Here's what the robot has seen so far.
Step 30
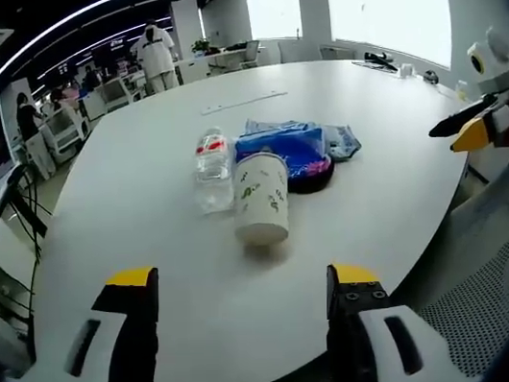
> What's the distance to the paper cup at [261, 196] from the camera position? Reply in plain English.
The paper cup at [261, 196] has a depth from the camera of 19.3 cm.
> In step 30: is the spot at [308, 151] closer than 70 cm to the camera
Yes.
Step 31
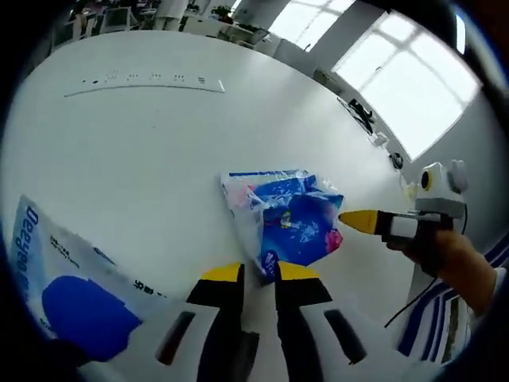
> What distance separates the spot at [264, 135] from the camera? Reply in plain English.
Relative to the camera, the spot at [264, 135] sits at a depth of 23.4 cm.
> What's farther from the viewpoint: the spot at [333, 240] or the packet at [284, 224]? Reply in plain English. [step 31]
Of the spot at [333, 240] and the packet at [284, 224], the one farther from the camera is the spot at [333, 240].
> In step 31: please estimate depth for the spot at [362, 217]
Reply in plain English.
In camera coordinates, the spot at [362, 217] has a depth of 15.9 cm.
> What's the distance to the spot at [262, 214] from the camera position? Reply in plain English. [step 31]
In camera coordinates, the spot at [262, 214] has a depth of 12.5 cm.
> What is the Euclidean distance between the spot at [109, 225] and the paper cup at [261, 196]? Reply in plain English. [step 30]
The spot at [109, 225] and the paper cup at [261, 196] are 24.7 cm apart.
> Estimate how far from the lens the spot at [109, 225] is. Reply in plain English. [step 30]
The spot at [109, 225] lies at roughly 25.5 cm from the camera.
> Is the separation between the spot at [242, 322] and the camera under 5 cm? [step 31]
No.
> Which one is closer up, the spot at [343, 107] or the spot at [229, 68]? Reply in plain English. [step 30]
Weighing the spot at [343, 107] against the spot at [229, 68] for camera distance, the nearer is the spot at [343, 107].
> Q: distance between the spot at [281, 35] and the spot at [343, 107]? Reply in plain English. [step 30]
The real-world distance between the spot at [281, 35] and the spot at [343, 107] is approximately 382.6 cm.
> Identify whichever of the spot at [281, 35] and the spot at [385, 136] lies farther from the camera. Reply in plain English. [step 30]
Ranking the spot at [281, 35] and the spot at [385, 136] by depth, the farther comes out as the spot at [281, 35].
